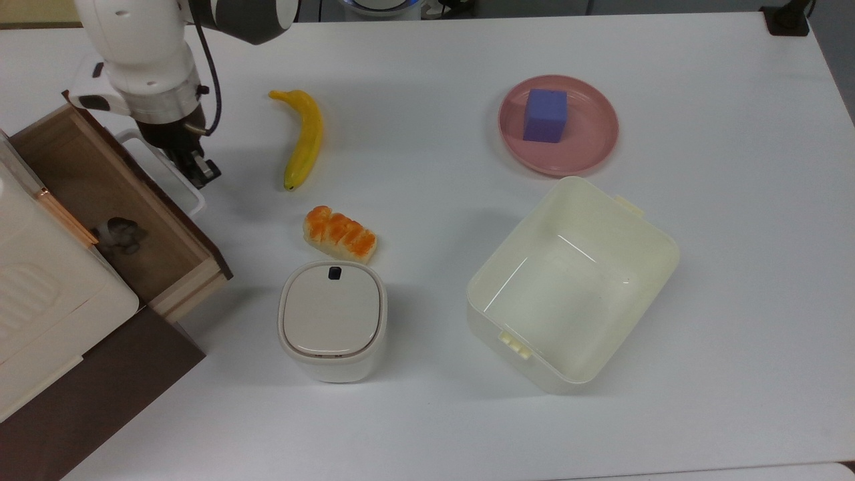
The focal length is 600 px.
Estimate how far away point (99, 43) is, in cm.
54.4
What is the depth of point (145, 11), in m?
0.525
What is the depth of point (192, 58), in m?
0.622
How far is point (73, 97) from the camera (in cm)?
62.2
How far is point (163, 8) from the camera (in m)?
0.539
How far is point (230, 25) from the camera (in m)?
0.599
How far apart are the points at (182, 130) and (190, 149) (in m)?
0.035
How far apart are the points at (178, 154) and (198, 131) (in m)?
0.052
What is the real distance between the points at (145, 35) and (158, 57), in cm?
3.0
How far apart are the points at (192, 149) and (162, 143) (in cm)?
3.5
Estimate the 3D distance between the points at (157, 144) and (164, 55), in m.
0.146
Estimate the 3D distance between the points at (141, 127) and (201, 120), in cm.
6.5
